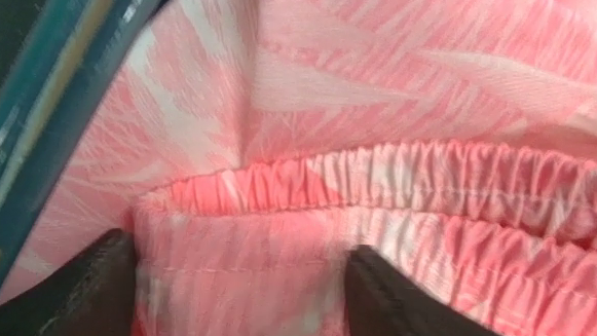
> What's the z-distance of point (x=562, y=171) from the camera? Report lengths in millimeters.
130 mm
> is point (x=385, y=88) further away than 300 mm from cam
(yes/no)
no
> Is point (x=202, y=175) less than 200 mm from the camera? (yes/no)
yes
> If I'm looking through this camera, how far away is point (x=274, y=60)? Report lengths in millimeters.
134 mm
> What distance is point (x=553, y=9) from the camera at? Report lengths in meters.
0.127 m
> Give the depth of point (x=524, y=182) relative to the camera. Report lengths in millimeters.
132 mm
